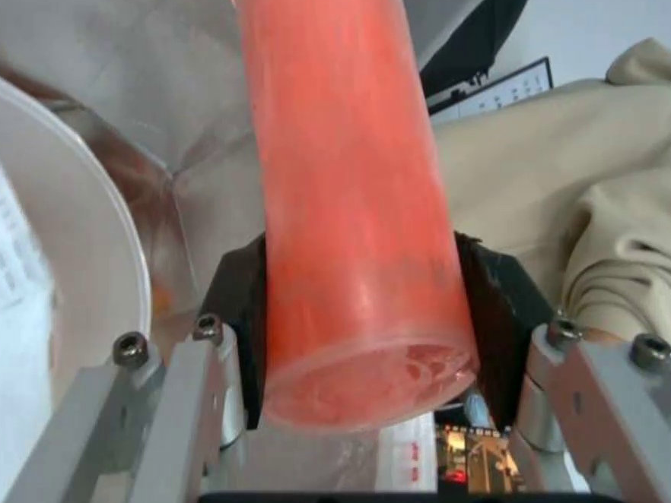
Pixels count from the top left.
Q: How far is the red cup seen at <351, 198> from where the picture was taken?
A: 104 mm.
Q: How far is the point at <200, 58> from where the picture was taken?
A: 293 mm.
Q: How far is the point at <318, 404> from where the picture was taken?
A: 119 mm.
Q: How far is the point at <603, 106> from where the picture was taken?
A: 626 mm.
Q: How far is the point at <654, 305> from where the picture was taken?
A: 492 mm.
